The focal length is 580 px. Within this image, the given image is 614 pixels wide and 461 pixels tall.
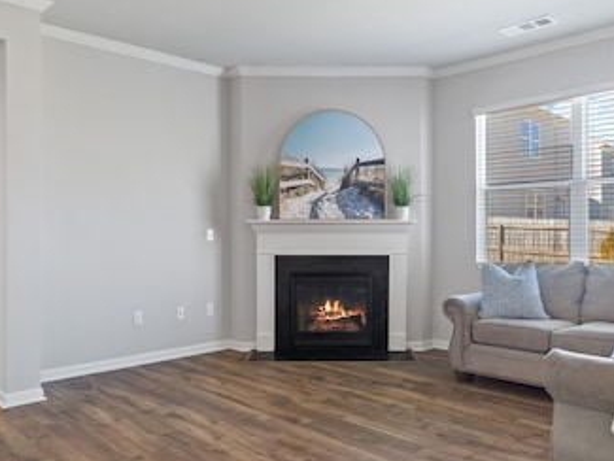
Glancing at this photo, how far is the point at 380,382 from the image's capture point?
4.41 metres

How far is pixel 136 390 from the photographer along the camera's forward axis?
4.25 metres

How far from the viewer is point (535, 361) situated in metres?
3.97

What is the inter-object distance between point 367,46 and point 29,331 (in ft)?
11.2

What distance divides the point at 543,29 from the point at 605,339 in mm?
2387

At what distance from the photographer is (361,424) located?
3.47 metres

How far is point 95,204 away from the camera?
477 centimetres

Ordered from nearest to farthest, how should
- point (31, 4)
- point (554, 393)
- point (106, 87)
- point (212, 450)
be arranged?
point (554, 393) < point (212, 450) < point (31, 4) < point (106, 87)

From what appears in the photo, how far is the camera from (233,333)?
566cm

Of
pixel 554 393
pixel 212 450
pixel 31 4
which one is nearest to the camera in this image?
pixel 554 393

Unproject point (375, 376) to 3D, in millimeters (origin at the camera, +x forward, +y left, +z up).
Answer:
(4583, -545, -1162)

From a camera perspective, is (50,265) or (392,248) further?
(392,248)

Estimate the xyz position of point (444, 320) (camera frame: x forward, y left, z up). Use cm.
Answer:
(555, -133, -87)

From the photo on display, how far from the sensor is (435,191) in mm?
5626

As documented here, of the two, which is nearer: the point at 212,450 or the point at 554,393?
the point at 554,393

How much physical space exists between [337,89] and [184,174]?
165cm

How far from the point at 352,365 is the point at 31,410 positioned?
2.45m

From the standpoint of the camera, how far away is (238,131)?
18.3 feet

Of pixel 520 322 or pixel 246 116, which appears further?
pixel 246 116

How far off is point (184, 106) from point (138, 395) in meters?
2.63

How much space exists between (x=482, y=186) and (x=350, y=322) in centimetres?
176

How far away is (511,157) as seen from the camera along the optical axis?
16.8ft

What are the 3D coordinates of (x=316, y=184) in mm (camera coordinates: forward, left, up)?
(5480, -96, 434)
